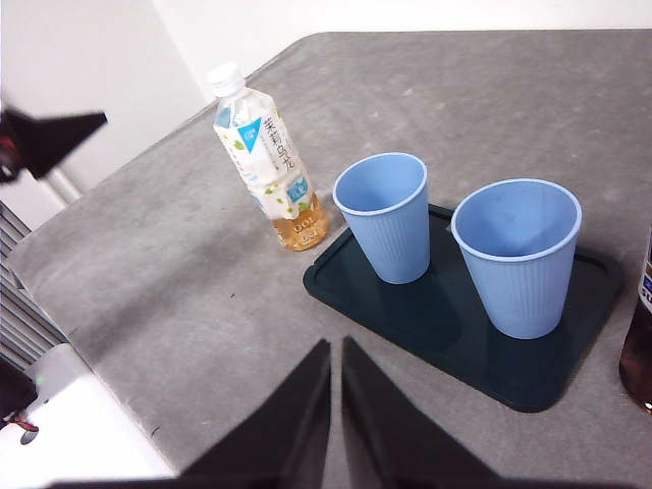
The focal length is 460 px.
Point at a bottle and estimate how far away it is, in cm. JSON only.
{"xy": [250, 127], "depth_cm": 40.6}
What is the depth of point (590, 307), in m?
0.357
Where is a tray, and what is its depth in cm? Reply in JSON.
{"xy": [433, 316], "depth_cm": 39.7}
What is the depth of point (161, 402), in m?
0.431
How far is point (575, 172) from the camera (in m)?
0.466
